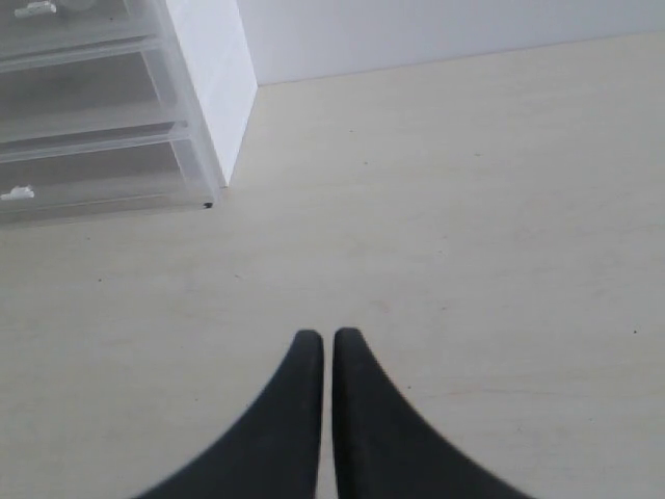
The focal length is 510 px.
Please compute the straight-line distance between the spot at pixel <436, 291> and the spot at pixel <342, 353>.
[A] 267 millimetres [B] 122 millimetres
Answer:
A
how far apart the spot at pixel <322, 333> and the spot at pixel <562, 475>
[A] 158 millimetres [B] 342 millimetres
Answer:
A
How far does the camera sit from the spot at pixel <587, 329>?
[A] 317 millimetres [B] 104 millimetres [C] 181 millimetres [D] 59 millimetres
Answer:
A
How far is the spot at pixel <348, 341> to the spot at pixel <400, 458>?
[A] 20 millimetres [B] 43 millimetres
Answer:
B
Which is the more faraway one, the spot at pixel <342, 353> or the spot at pixel <562, 475>?
[A] the spot at pixel <562, 475> [B] the spot at pixel <342, 353>
Answer:
A
